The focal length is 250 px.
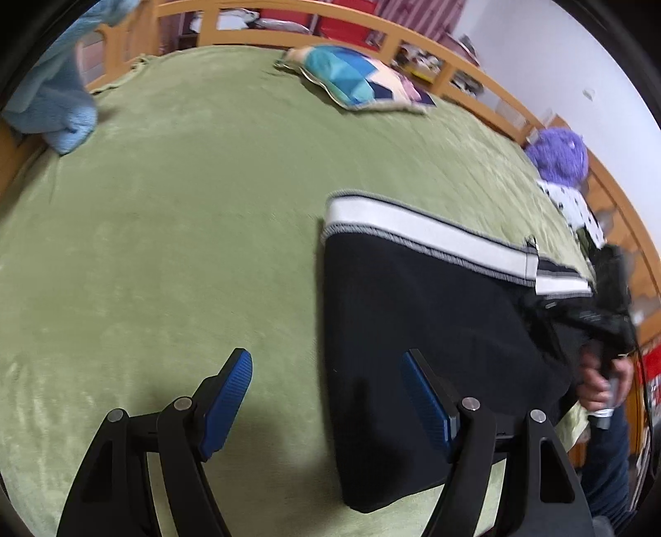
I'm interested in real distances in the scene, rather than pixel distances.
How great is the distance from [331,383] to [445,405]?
0.11 metres

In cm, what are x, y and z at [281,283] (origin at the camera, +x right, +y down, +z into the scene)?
(-3.7, -0.4, 20.5)

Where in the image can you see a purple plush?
(558, 155)

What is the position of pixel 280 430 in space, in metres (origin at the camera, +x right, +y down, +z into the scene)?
(-0.031, 0.096, 0.150)

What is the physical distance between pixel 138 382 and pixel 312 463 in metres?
0.14

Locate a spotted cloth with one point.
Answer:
(578, 209)

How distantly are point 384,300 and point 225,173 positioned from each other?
221 mm

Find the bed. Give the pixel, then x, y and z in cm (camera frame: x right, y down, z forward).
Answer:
(174, 231), at (-14.0, -5.1, 20.0)

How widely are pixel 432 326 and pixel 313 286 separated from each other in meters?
0.10

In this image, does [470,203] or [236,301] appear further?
[470,203]

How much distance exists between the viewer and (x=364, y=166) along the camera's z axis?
1.081ft

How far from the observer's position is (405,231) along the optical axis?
0.23 meters

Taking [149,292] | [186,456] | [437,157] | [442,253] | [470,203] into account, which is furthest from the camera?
[437,157]

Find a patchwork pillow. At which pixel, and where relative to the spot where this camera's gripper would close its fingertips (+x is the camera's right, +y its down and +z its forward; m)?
(355, 81), offset (0.061, -0.461, 0.262)

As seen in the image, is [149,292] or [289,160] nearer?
[149,292]

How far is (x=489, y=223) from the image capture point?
373 millimetres

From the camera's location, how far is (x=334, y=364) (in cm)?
17.2

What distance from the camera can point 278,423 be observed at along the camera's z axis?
5.97 inches

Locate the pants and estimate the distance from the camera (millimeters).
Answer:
(413, 331), 184 millimeters

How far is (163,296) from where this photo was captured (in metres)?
0.17

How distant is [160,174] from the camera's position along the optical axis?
0.751ft

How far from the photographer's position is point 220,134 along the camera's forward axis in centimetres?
28.8
